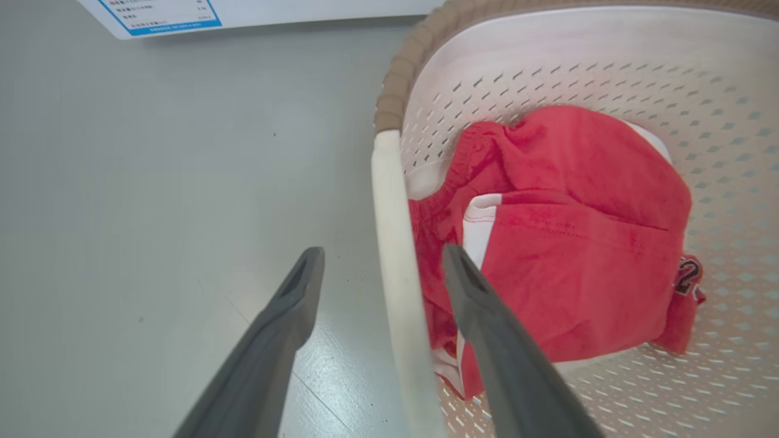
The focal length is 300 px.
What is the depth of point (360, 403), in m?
0.233
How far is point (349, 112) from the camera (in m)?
0.253
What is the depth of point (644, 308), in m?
0.179
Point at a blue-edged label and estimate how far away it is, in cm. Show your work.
Pixel: (147, 17)
Opposite edges: (114, 17), (218, 17)
Size in the image = 218 − 114 = 104 px
Physical size ≈ 6.2 cm
Depth = focal length × physical size ÷ size in the image = 300 × 6.2 ÷ 104 = 17.9 cm
